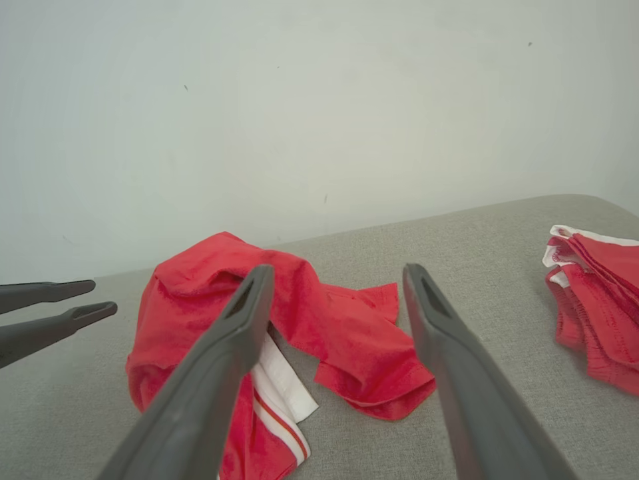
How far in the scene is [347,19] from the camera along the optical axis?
18.86 inches

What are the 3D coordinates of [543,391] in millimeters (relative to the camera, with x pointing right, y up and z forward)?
(162, -110, 221)

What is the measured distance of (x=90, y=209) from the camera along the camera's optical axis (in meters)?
0.677

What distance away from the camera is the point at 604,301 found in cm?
21.6

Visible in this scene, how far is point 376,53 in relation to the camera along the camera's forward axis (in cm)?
49.7

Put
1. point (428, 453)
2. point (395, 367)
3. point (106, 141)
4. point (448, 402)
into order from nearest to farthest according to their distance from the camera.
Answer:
point (448, 402)
point (428, 453)
point (395, 367)
point (106, 141)

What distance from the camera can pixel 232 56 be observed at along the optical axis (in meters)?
0.518

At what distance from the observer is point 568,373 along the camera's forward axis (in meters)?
0.226

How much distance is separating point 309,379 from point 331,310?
7.4 centimetres

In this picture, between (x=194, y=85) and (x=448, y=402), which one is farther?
(x=194, y=85)

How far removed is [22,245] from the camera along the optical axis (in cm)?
73.8

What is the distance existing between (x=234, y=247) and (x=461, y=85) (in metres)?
0.464

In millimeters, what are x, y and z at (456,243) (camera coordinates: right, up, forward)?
(168, -5, 389)

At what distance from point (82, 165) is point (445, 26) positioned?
67.3cm

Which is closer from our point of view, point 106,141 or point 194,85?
point 194,85

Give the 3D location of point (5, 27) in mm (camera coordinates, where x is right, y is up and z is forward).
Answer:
(-501, 339, 525)

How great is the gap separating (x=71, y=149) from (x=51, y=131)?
4.2 cm

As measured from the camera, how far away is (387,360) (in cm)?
23.5

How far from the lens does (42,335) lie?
211mm

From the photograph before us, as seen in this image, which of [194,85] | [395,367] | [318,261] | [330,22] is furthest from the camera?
[194,85]

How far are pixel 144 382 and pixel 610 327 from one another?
0.329 metres

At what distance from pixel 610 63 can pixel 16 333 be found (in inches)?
30.54
